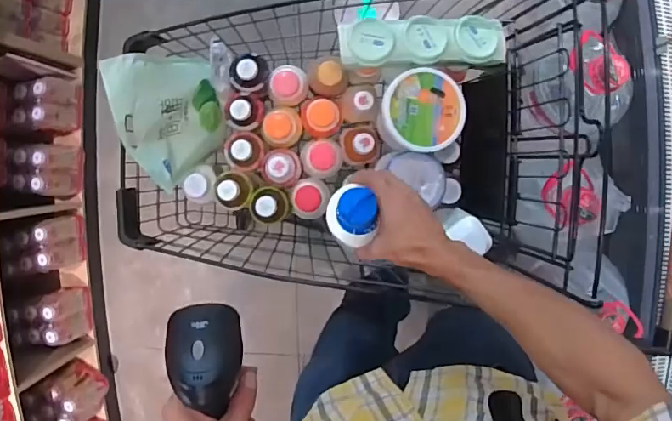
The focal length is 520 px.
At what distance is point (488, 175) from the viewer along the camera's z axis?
2.494 ft

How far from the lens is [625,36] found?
103.9 centimetres

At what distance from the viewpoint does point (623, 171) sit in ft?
3.59

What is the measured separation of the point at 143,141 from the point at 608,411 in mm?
667

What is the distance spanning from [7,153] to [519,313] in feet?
4.12

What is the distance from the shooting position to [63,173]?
4.054 feet

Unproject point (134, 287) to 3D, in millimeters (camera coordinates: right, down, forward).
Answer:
(-578, 216, 1406)

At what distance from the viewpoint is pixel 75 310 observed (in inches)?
48.66

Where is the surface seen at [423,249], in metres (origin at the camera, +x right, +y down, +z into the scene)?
(0.090, 0.040, 0.535)

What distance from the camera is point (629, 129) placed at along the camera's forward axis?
1.07 meters

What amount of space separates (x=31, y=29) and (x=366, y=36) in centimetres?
93.0

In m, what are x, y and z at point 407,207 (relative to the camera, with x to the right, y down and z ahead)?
(0.077, -0.003, 0.562)

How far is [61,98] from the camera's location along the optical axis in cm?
119.3

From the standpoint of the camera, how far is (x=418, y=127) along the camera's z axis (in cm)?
71.2

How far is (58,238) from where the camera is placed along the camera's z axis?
119.0cm
